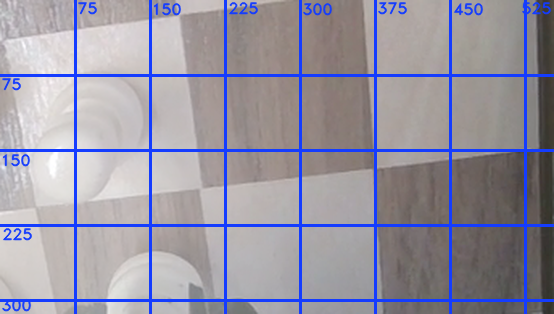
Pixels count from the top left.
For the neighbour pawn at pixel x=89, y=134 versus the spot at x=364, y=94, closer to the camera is the neighbour pawn at pixel x=89, y=134.
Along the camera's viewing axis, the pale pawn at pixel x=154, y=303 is 0.110m out.
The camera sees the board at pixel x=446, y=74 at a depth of 0.120m.
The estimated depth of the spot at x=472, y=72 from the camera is 0.121m.
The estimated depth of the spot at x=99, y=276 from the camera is 0.125m.
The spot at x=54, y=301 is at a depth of 0.126m.
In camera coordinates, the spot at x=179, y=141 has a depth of 0.119m.
